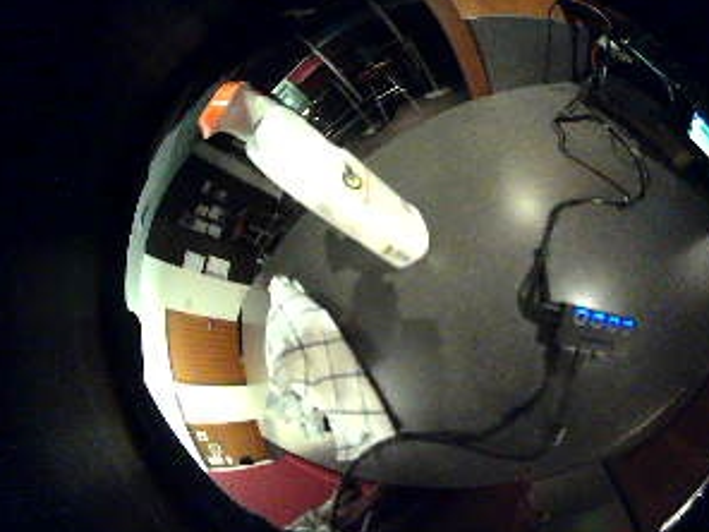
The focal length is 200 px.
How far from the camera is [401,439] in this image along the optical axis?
196 mm

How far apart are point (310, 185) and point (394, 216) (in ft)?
0.343

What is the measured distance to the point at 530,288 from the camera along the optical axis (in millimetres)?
152

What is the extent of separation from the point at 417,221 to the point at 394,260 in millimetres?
63

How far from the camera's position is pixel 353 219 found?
21.1cm

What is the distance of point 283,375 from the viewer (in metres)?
0.285

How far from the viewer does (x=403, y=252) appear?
0.835 feet

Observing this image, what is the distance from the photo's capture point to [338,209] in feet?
0.659

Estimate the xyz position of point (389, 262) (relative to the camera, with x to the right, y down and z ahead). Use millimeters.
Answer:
(53, -6, 300)

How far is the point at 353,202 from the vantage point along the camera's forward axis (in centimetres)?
19.9

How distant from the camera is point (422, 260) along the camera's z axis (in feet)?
0.858

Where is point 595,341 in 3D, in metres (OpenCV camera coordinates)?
(0.199, 0.068, 0.065)

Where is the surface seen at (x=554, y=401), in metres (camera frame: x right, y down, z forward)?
(0.191, 0.149, 0.091)

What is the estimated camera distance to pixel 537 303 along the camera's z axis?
0.142 meters
